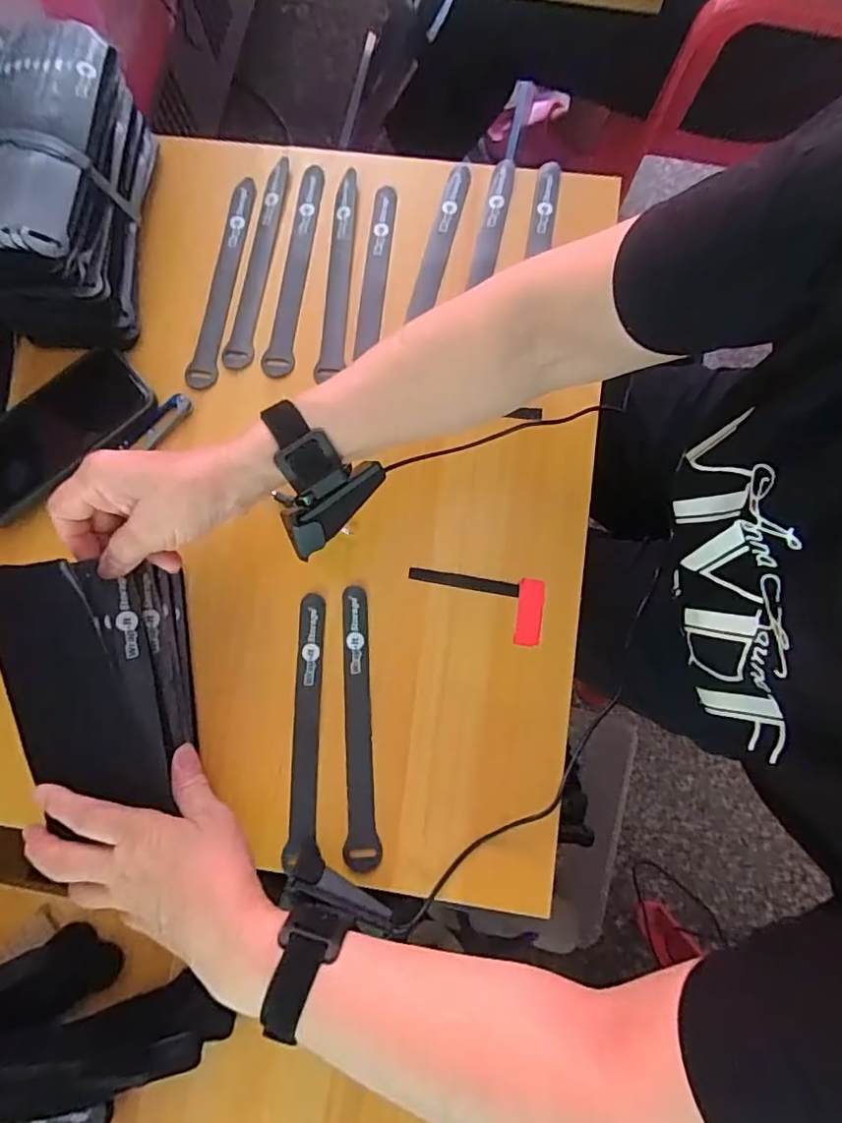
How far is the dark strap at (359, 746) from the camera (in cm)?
41.2
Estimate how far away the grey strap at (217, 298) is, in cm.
47.6
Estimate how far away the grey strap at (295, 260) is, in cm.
48.0
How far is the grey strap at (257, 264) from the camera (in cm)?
47.9
